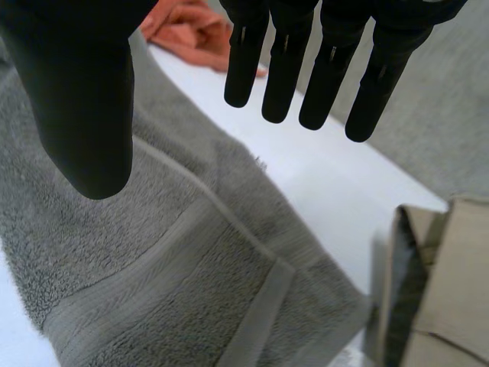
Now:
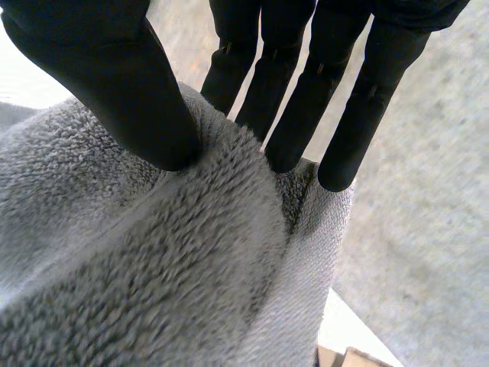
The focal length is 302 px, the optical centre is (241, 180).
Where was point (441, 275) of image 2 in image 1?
out of view
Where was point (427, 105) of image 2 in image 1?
out of view
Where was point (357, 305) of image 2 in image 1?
[438, 184]
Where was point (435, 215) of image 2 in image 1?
out of view
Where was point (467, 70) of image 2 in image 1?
out of view
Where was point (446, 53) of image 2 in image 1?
out of view
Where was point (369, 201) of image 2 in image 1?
[450, 48]
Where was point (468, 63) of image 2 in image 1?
out of view
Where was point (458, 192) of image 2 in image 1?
out of view
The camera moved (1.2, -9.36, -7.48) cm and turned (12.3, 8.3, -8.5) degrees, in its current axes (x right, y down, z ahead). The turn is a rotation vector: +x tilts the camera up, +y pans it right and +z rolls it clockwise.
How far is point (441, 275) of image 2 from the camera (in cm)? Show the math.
Same point in image 1: out of view, so can't triangulate
Depth by eye ≈ 54.6 cm
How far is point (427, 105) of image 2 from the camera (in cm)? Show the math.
Same point in image 1: out of view, so can't triangulate
Depth by eye ≈ 54.0 cm
